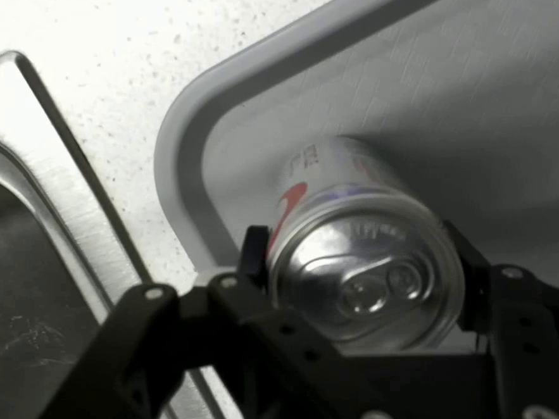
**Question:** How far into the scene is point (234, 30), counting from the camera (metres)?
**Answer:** 0.21 m

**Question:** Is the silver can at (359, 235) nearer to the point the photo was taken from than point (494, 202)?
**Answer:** yep

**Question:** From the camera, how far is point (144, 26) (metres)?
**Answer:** 0.22 m

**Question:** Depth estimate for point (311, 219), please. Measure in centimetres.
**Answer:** 13 cm

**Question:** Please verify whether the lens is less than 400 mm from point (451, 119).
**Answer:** yep

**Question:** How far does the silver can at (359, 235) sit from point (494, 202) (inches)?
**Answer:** 5 in

